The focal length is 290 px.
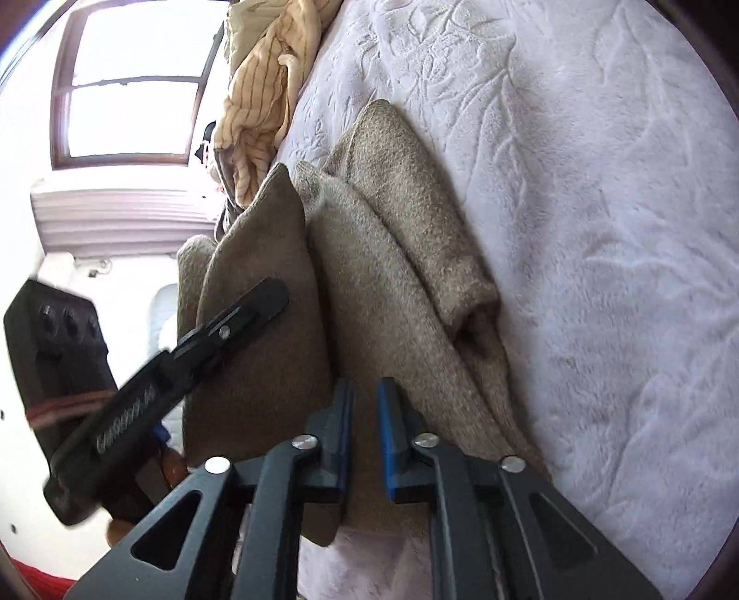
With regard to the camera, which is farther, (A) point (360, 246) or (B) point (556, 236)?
(A) point (360, 246)

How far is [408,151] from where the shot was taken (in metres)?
0.120

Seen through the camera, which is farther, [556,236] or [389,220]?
[389,220]

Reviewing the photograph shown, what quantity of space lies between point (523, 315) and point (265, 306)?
10.5cm

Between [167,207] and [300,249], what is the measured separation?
2.124 meters

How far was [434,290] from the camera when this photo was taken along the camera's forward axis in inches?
4.05

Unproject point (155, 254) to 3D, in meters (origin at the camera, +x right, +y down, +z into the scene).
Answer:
(-1.811, -0.530, 1.978)

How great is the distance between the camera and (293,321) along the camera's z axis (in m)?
0.134

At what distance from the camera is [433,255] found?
10.5 centimetres

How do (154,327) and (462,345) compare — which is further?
(154,327)

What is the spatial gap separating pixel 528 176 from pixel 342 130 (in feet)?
0.564

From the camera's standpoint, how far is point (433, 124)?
0.112 meters

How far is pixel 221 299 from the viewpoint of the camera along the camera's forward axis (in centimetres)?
12.1

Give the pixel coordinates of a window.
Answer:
(134, 83)

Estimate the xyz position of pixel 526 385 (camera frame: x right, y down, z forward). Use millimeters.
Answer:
(53, 23, 79)

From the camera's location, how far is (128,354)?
5.026ft

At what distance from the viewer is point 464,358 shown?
9.6 centimetres

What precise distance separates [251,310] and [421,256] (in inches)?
2.99
